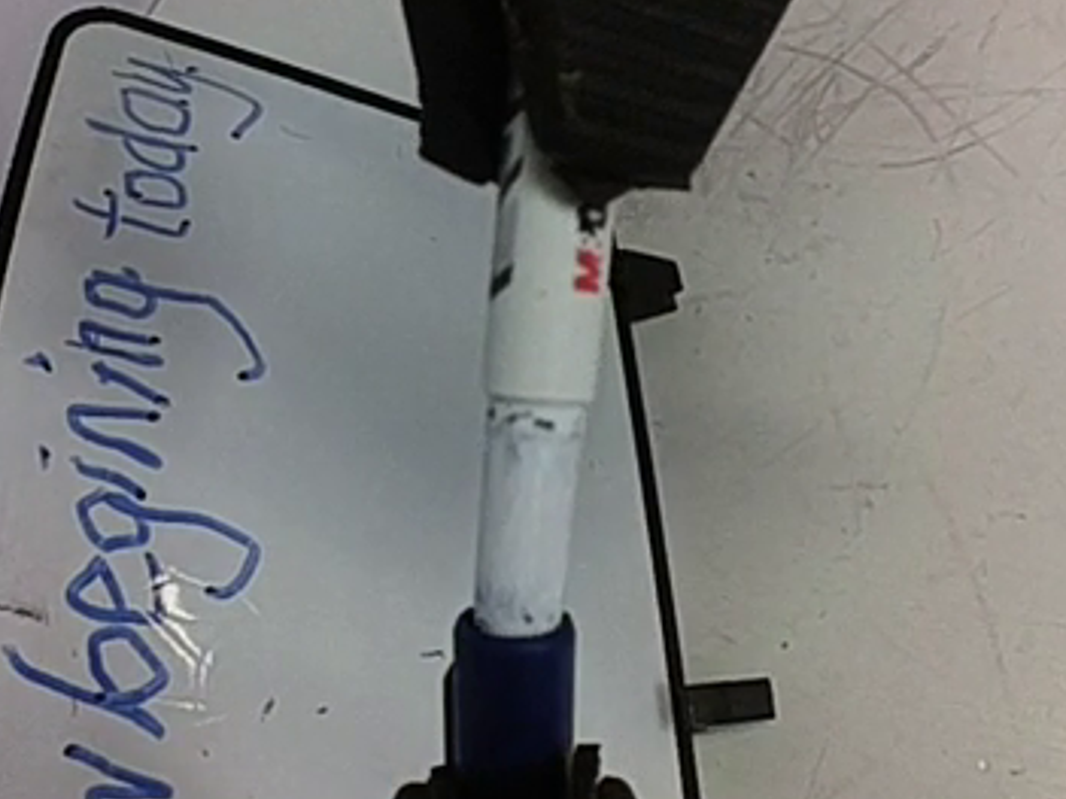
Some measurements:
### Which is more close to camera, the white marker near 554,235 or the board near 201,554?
the white marker

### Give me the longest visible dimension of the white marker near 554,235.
0.038m

